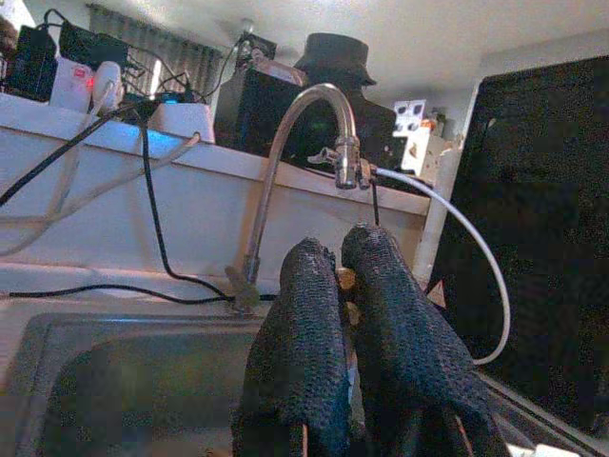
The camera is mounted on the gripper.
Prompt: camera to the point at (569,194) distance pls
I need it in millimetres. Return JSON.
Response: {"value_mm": 487}

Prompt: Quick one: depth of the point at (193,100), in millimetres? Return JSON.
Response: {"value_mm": 500}

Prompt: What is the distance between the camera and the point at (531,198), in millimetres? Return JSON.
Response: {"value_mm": 527}

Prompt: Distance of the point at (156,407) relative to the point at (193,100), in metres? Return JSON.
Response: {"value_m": 0.394}

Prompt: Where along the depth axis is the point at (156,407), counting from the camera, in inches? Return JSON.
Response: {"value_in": 19.1}

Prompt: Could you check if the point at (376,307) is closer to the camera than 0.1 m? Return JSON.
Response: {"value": true}

